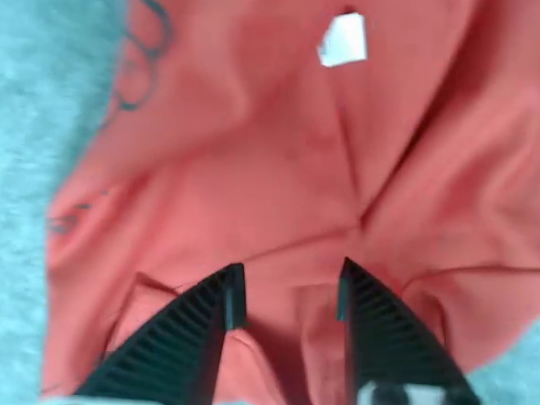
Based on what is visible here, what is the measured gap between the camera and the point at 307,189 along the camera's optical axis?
6.41 inches

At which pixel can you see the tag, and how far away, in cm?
[344,40], 14.3 cm

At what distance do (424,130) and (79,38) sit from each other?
5.10 inches

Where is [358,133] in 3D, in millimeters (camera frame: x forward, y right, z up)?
(155, 33, 26)

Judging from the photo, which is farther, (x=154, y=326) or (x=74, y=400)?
(x=154, y=326)

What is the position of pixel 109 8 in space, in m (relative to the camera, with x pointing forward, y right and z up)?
(0.143, -0.055, 0.067)

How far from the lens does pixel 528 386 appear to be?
20.3cm

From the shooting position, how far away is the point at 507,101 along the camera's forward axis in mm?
144

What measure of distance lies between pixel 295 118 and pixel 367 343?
8.9cm

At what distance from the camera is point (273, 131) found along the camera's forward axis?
155mm

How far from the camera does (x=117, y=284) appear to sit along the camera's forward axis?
0.564 ft

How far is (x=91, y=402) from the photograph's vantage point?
74 millimetres

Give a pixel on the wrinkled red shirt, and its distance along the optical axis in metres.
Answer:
(251, 167), 0.160 metres

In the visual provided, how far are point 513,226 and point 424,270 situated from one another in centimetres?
3.8

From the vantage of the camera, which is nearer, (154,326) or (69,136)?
(154,326)

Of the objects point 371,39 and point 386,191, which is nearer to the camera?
point 371,39

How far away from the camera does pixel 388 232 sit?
16.9cm

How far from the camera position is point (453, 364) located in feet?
0.281

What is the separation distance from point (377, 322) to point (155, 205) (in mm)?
98
